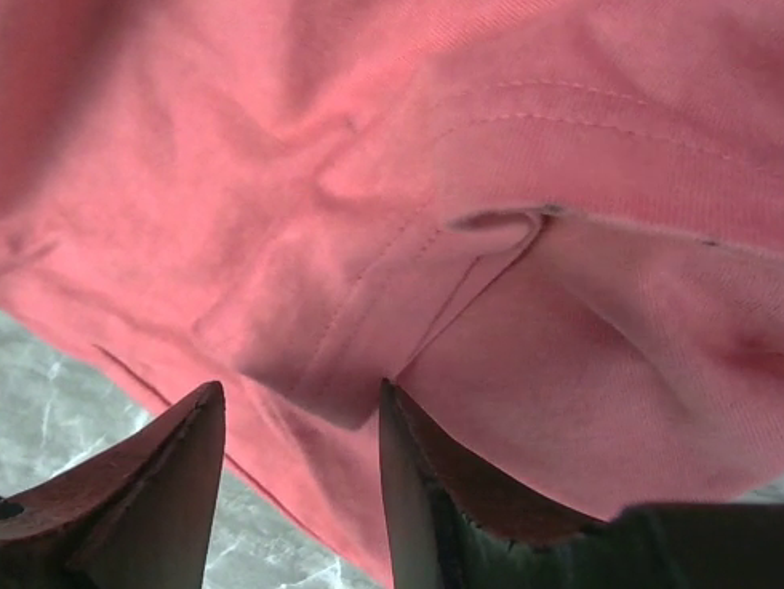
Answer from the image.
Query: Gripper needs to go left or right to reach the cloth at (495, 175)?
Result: right
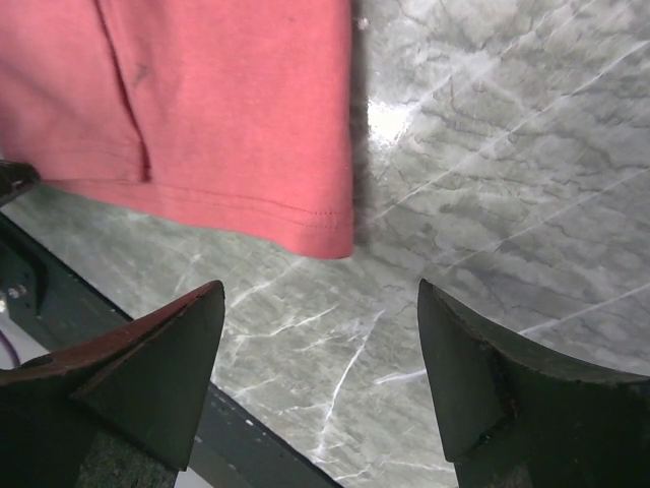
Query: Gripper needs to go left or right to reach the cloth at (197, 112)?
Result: left
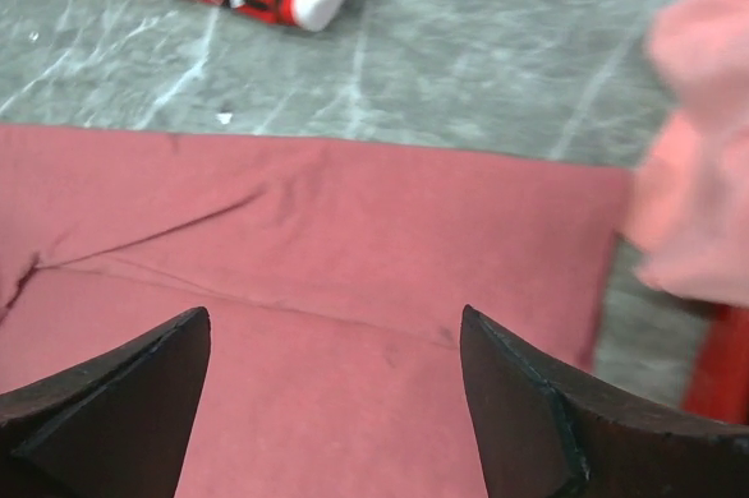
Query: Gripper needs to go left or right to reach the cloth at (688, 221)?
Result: right
